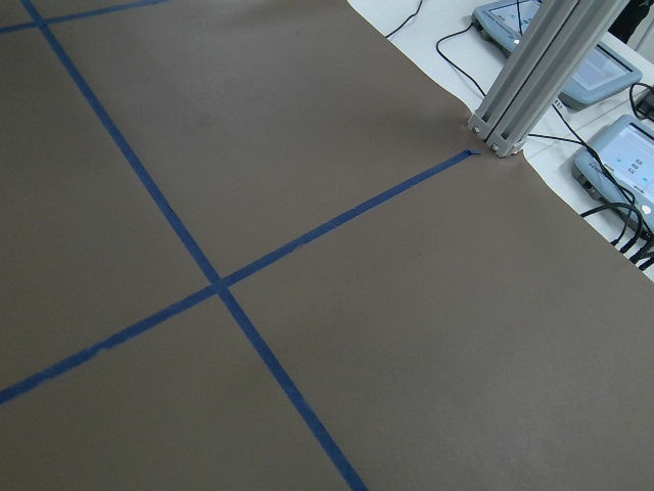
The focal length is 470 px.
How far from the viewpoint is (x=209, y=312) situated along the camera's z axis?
15.52 inches

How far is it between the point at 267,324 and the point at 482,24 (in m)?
0.800

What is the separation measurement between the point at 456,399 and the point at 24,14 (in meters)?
0.625

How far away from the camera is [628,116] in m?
0.826

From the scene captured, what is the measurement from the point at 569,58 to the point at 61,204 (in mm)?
499

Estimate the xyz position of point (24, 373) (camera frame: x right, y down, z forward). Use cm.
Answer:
(-21.9, 9.4, 33.9)

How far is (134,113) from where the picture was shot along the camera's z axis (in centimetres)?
49.7

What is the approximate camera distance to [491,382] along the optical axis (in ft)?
1.357

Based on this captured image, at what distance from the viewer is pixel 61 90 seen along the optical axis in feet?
1.616

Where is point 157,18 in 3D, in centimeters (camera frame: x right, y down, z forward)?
(-21.3, -28.1, 58.9)

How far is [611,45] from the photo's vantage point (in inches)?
39.06

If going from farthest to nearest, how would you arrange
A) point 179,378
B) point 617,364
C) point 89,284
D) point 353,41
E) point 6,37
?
point 353,41, point 6,37, point 617,364, point 89,284, point 179,378

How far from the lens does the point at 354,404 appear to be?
1.239 feet

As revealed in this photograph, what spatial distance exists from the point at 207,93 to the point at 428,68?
1.536 feet

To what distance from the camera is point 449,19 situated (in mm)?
948

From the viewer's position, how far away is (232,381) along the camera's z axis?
368mm

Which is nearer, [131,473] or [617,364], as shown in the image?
[131,473]

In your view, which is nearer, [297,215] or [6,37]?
[297,215]

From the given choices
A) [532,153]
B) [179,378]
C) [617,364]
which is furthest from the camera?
[532,153]

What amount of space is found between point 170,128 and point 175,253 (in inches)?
6.07

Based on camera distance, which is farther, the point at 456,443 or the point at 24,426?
the point at 456,443

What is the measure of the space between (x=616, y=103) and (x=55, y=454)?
3.345 ft

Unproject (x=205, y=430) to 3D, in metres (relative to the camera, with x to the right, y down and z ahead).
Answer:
(-0.089, 0.136, 0.344)
